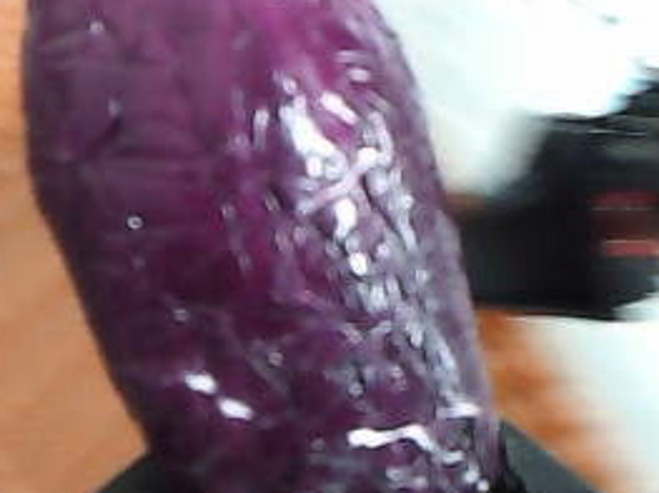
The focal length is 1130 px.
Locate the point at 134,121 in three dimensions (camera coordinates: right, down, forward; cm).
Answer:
(-1.6, -1.0, 9.2)

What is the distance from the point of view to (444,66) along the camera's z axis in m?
0.835

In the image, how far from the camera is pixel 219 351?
0.098m

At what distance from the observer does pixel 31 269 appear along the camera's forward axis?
0.460 meters

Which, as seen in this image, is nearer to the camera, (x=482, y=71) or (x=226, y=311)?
(x=226, y=311)

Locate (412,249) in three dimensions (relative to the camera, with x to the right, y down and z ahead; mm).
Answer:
(7, 0, 101)

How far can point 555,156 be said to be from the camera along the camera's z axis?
0.344m

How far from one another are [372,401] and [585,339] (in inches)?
26.22

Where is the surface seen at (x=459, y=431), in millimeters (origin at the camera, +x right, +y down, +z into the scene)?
(12, 17, 107)

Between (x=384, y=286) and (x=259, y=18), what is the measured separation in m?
0.025

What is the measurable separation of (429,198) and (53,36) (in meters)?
0.036

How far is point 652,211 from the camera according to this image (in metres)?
0.330

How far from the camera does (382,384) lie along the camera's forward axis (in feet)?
0.330

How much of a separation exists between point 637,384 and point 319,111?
0.701 metres

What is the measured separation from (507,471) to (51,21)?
0.062m

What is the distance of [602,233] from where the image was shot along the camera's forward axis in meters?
0.333

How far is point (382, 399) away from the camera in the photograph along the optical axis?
10.1cm

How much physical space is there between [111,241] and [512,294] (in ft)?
0.882

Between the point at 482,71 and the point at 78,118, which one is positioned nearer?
the point at 78,118

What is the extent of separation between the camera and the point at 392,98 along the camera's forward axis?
99 mm
